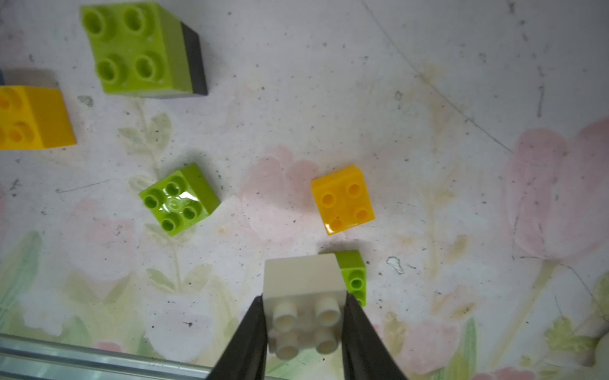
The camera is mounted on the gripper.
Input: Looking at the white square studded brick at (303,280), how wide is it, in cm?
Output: Somewhere near 3.2 cm.
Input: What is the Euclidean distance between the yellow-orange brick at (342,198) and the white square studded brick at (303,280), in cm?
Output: My estimate is 5.7 cm.
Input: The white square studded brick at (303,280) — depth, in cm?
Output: The camera is 8.8 cm from the white square studded brick at (303,280).
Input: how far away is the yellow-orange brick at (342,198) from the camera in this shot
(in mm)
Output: Close to 130 mm.
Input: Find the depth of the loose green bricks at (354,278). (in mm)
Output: I'd say 142 mm.
